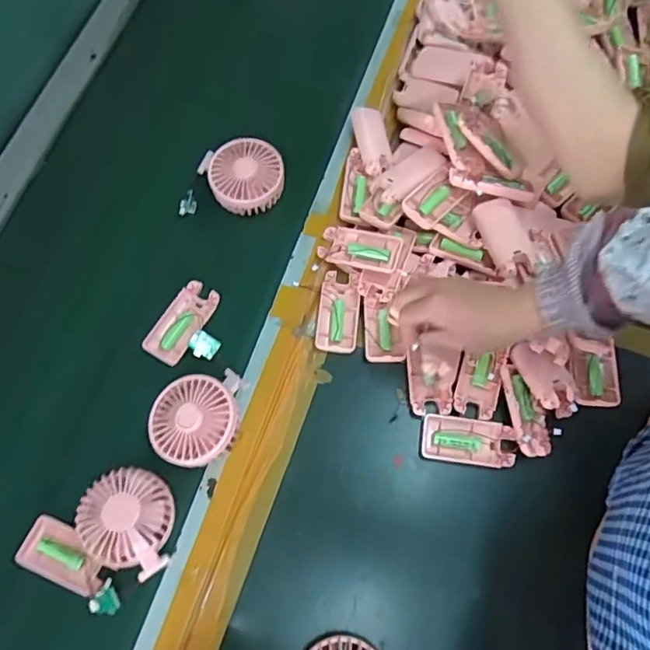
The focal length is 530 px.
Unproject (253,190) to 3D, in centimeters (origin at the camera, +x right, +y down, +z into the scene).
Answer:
(-8.5, -15.9, 63.2)

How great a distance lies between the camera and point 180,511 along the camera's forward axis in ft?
1.77

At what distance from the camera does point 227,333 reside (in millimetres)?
617

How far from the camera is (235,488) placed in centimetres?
55.4

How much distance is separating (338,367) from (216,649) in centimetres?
30.4

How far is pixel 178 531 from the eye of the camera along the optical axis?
52.9 centimetres

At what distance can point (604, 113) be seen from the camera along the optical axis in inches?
18.49

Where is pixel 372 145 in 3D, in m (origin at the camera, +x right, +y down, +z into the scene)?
(0.059, -0.220, 0.655)

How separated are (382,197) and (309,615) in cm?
46.3

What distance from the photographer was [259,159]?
2.107 feet

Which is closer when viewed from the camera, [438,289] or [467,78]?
[438,289]

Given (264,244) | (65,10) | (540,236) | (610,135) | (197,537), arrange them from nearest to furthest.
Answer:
(610,135) → (197,537) → (540,236) → (264,244) → (65,10)

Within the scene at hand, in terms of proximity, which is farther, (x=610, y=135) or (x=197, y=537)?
(x=197, y=537)

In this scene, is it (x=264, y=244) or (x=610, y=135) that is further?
(x=264, y=244)

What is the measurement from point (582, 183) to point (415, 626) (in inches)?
18.10

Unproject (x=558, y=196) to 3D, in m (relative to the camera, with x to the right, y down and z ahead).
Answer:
(0.282, -0.155, 0.645)

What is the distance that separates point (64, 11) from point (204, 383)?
3.656 feet

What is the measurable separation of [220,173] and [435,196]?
0.833ft

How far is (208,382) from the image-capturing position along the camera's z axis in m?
0.55

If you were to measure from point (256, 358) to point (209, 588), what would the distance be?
233mm

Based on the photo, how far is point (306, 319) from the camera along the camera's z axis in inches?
24.09

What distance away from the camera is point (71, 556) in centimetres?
52.5

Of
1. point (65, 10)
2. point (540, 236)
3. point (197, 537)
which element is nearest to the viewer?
point (197, 537)
